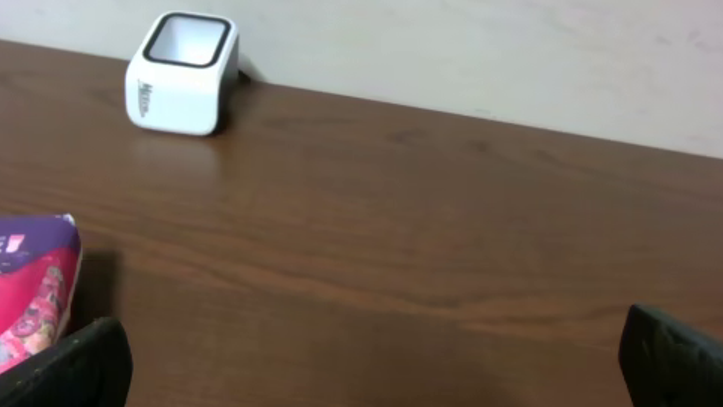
camera-to-pixel (315, 110) distance (m) = 0.563
measured depth of pixel (684, 101) (m) = 0.573
pixel (585, 374) depth estimate (m) = 0.305
